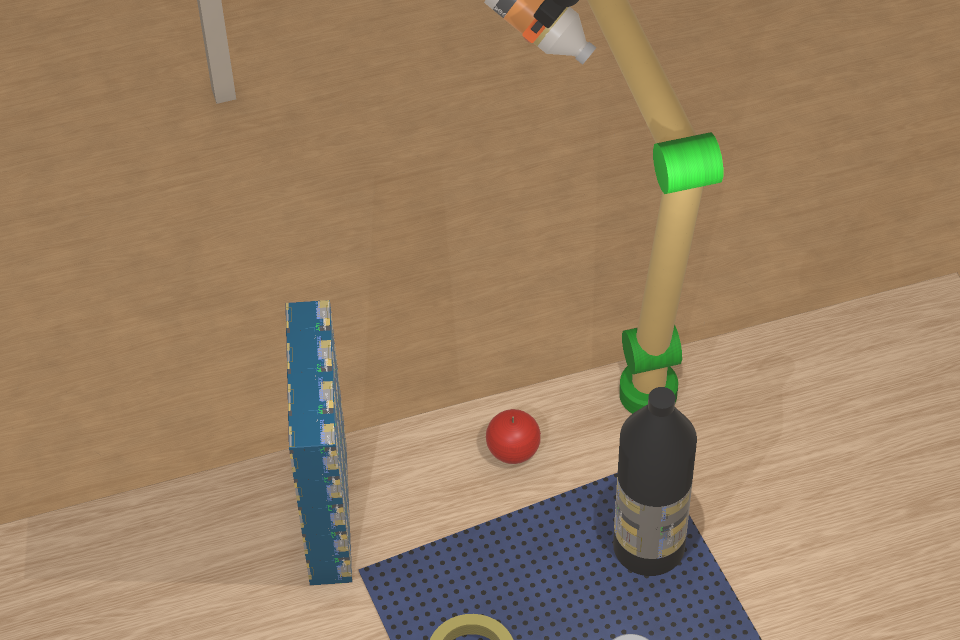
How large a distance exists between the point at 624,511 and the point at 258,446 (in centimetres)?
136.3

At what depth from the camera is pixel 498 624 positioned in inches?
101.19

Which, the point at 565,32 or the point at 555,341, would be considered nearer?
the point at 565,32

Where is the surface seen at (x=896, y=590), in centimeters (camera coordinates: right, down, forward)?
(50.3, 32.7, 262.0)

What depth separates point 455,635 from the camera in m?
2.581

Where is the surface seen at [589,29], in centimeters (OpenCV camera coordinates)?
(22.2, -59.0, 440.9)

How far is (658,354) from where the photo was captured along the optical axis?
269.0cm

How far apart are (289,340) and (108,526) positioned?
392 mm

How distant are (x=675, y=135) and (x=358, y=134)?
6.397ft

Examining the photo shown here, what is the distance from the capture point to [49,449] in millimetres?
3800

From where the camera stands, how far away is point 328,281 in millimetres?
4020

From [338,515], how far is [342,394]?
4.432ft

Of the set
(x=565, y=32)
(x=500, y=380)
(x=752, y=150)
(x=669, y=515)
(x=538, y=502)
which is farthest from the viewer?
(x=752, y=150)

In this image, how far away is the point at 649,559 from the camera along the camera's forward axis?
260.5 cm

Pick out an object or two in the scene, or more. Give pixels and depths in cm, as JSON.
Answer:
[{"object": "bottle", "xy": [654, 486], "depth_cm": 247.8}]

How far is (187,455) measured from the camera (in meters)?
3.788

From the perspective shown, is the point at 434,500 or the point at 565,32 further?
the point at 565,32

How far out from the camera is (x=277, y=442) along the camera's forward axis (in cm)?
380.2
